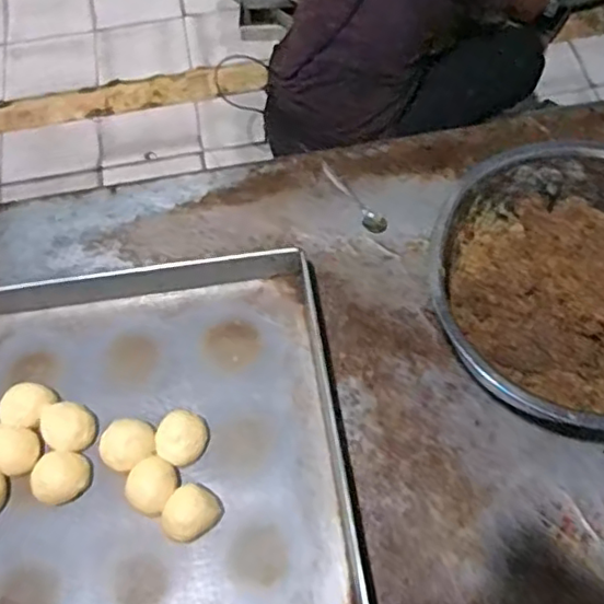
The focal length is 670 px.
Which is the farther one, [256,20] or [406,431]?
[256,20]

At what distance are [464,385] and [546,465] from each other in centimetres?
12.6

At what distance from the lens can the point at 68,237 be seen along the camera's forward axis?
35.77 inches

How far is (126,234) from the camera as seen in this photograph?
92.6 centimetres

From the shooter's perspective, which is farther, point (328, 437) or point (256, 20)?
point (256, 20)

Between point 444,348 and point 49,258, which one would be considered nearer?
point 444,348

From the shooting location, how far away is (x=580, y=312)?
0.75m

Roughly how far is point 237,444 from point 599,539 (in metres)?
0.41

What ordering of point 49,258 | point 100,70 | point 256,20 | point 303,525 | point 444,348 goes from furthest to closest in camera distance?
1. point 100,70
2. point 256,20
3. point 49,258
4. point 444,348
5. point 303,525

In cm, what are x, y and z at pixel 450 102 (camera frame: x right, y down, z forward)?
(33.4, -45.1, 151.3)

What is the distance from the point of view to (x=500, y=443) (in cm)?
77.9

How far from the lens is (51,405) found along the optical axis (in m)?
0.78

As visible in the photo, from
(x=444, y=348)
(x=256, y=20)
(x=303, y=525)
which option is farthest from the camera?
(x=256, y=20)

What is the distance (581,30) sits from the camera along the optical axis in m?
2.17

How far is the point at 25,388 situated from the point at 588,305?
0.65 m

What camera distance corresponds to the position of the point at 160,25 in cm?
218.7

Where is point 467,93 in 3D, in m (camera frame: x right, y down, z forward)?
(0.376, -0.473, 1.522)

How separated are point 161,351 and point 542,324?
0.45 metres

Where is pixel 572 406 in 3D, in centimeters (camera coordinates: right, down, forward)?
(30.5, 11.8, 76.2)

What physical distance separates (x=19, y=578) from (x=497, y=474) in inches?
21.16

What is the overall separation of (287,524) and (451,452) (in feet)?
0.68

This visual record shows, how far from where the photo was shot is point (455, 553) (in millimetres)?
736

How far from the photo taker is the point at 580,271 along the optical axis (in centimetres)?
76.1
